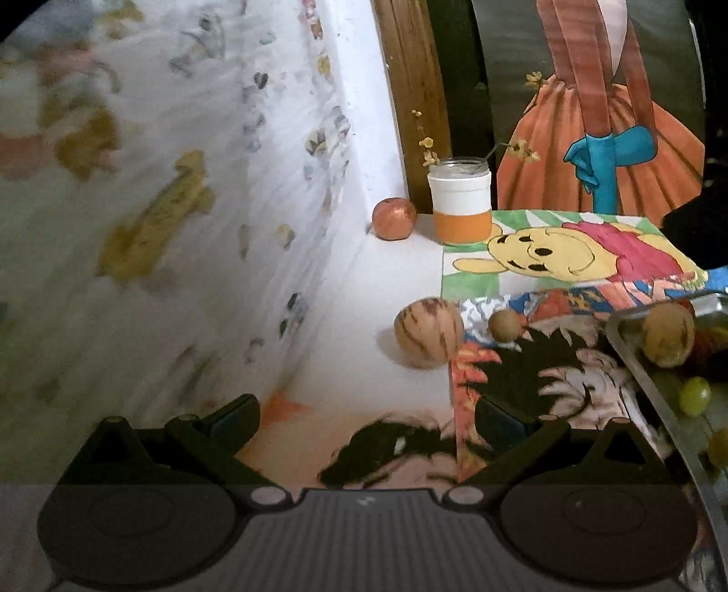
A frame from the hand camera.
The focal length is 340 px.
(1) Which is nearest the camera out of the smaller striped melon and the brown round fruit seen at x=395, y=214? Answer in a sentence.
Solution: Of the smaller striped melon and the brown round fruit seen at x=395, y=214, nearest the camera position is the smaller striped melon.
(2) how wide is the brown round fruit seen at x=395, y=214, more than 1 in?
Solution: yes
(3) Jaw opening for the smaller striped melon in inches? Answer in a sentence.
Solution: The width of the smaller striped melon is 1.9 in.
